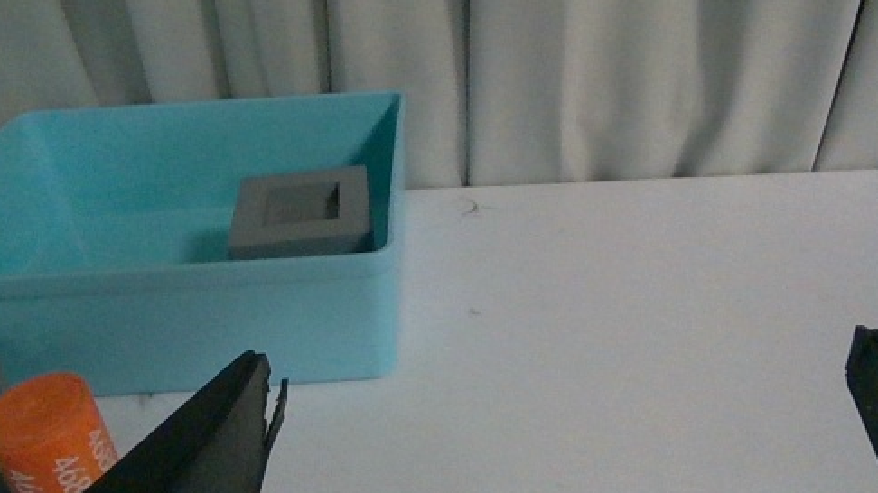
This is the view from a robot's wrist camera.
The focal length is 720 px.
Q1. To shift a digital zoom from framing the orange cylinder seen at 47,465 to framing the square-recess cube seen at 304,212, which horizontal direction must the view pan in the image, left or right?
[A] right [B] left
A1. A

Q2. If someone slid the square-recess cube seen at 304,212 farther out on the gripper's same side, would it move right or left as seen by the camera?
[A] left [B] right
A2. A

Q3. If the orange cylinder seen at 47,465 were picked up and set down right beside the square-recess cube seen at 304,212, would it have moved mostly toward the camera or away from the camera?
[A] toward the camera [B] away from the camera
A3. B

Q4. Does reaching the square-recess cube seen at 304,212 with the camera take a longer move than reaching the orange cylinder seen at 47,465?
[A] no [B] yes
A4. B

